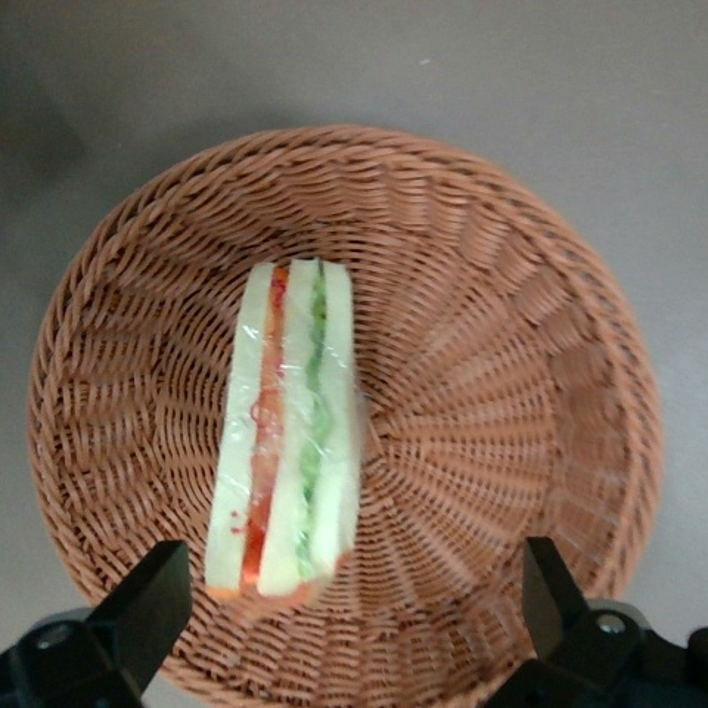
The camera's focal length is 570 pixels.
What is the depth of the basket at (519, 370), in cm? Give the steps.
Actual size ~ 29.0 cm
Edge pixels: (28, 416), (658, 416)
Size in the image = 658 - 28 = 630 px
Distance from the camera = focal length * actual size / size in the image = 570 * 29.0 / 630 = 26.2 cm
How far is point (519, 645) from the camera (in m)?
0.283
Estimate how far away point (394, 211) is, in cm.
27.3
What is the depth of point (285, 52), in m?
0.288
